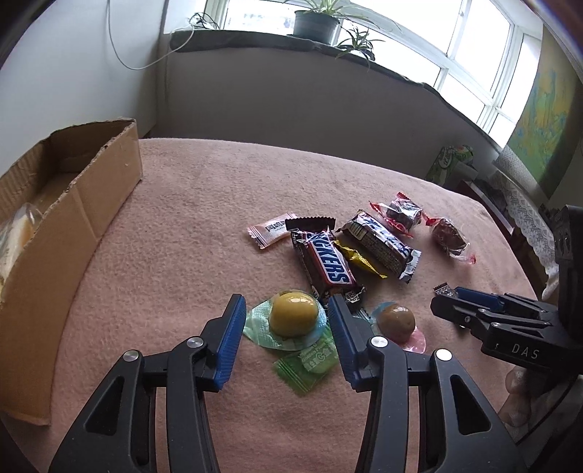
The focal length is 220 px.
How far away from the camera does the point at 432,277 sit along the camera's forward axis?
0.188 m

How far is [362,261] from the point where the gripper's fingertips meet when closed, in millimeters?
66

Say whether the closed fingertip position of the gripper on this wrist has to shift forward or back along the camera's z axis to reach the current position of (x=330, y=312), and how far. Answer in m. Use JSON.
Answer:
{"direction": "back", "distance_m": 0.021}

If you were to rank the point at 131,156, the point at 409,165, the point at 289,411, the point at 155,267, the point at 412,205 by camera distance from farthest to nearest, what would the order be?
the point at 409,165 > the point at 412,205 > the point at 131,156 > the point at 155,267 > the point at 289,411

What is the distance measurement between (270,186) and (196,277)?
123 millimetres

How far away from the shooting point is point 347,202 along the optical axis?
23.4 centimetres

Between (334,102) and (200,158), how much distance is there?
564 mm

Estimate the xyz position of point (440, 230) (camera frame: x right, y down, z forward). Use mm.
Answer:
(176, -13, 214)

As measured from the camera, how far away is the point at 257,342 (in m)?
0.119

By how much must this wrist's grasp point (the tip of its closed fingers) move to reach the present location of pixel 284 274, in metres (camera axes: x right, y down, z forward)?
(-0.002, -0.012, 0.027)

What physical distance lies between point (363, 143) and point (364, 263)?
71.1 cm

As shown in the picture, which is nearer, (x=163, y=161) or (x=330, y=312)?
(x=330, y=312)

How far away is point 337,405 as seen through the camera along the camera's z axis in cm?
10.0

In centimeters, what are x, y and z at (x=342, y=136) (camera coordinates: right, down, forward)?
(19.2, -36.4, 69.7)

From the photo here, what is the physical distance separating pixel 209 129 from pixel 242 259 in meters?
0.641

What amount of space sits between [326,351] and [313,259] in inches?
2.48

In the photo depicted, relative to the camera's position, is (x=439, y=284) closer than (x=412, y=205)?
Yes

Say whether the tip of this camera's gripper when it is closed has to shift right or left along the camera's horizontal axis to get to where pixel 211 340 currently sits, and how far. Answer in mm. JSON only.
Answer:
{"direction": "left", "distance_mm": 30}

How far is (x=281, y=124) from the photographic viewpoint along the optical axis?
2.125 feet

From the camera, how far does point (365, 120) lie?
0.653m

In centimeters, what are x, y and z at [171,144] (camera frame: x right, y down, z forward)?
(-15.0, -12.7, 24.2)

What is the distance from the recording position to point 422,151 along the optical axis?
0.760m

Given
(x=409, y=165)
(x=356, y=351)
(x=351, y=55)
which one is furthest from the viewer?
(x=409, y=165)

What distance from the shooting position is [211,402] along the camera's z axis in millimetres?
90

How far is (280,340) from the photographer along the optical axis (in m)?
0.120

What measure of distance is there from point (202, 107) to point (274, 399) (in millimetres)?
733

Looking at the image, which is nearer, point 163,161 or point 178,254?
point 178,254
